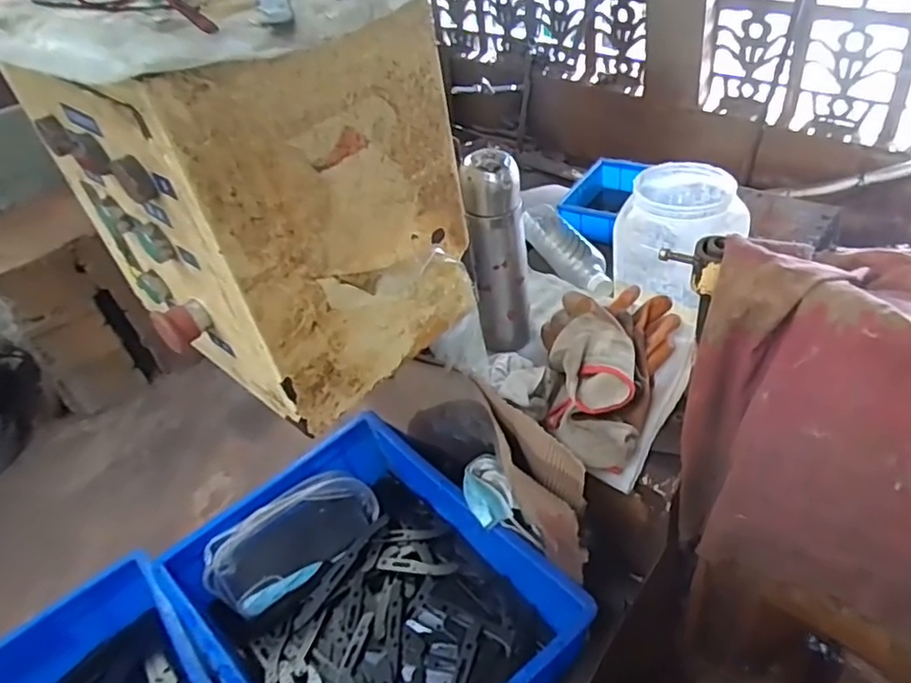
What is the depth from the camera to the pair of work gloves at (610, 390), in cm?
64.0
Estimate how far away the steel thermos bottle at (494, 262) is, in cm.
68.1
